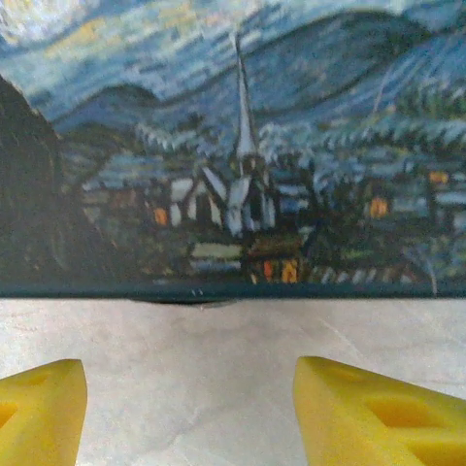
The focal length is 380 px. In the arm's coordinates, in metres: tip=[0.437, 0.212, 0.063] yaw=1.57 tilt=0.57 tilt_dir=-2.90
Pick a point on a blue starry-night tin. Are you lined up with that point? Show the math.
Blue starry-night tin: at (196, 146)
Where the gripper would land: (207, 342)
Gap right in the picture ≈ 0.007 m (measured in the arm's xy plane; from this camera angle, the point appears left of the landing spot)
Gap up in the picture ≈ 0.048 m
Picture right, in the arm's axes = (cos(yaw), sin(yaw)) = (cos(1.57), sin(1.57)) = (0.001, 1.000)
Picture up, in the arm's axes = (-sin(yaw), cos(yaw)) = (-1.000, 0.001)
Move = gap right × picture right + gap up × picture up = 0.007 × (0.001, 1.000) + 0.048 × (-1.000, 0.001) = (-0.048, 0.007) m
Goal = tip + move = (0.437, 0.212) + (-0.048, 0.007) = (0.389, 0.219) m
Distance to move = √((-0.048)² + 0.007²) = 0.049 m
Lined up (within 0.02 m)? 0.049 ≥ 0.02, so no
